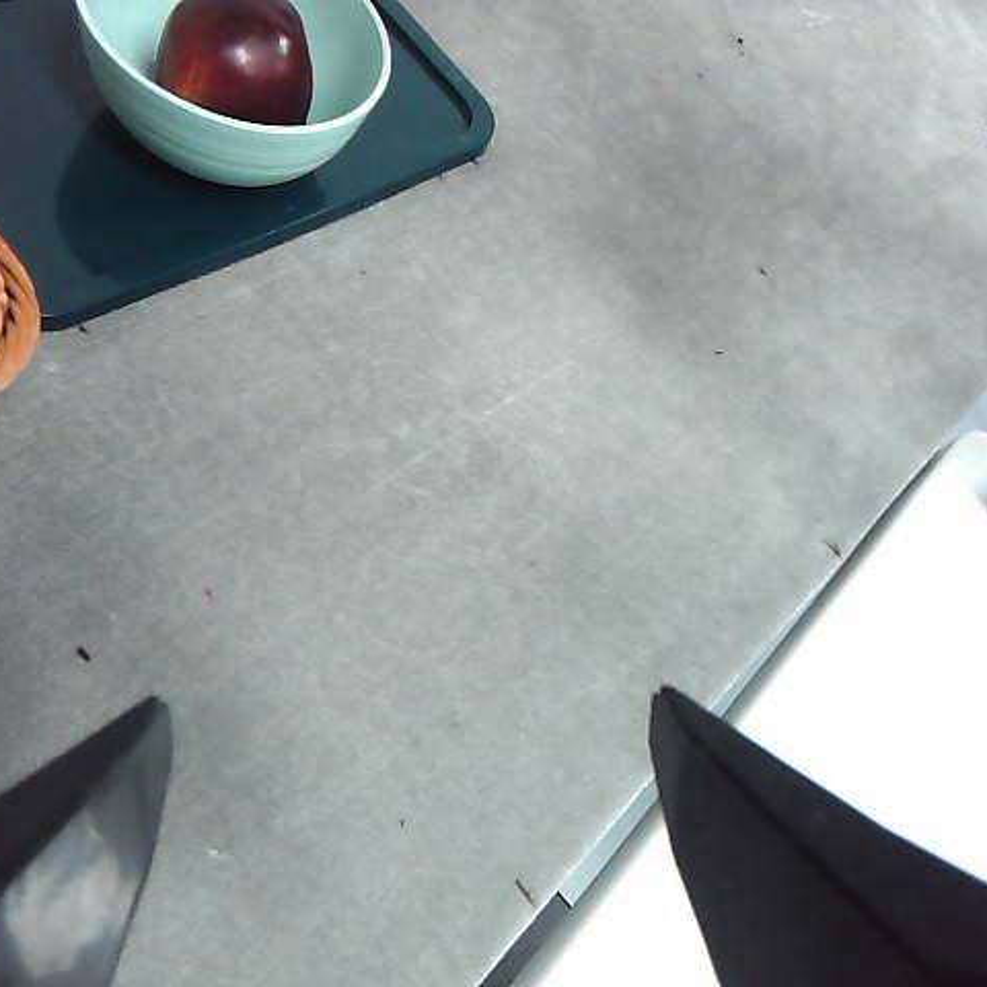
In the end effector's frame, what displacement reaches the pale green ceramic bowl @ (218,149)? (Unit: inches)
2.9 inches to the left, 2.7 inches up, 10.4 inches forward

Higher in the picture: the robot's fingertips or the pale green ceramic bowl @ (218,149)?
the pale green ceramic bowl @ (218,149)

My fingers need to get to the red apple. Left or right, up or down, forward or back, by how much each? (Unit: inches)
2.7 inches to the left, 4.0 inches up, 10.8 inches forward

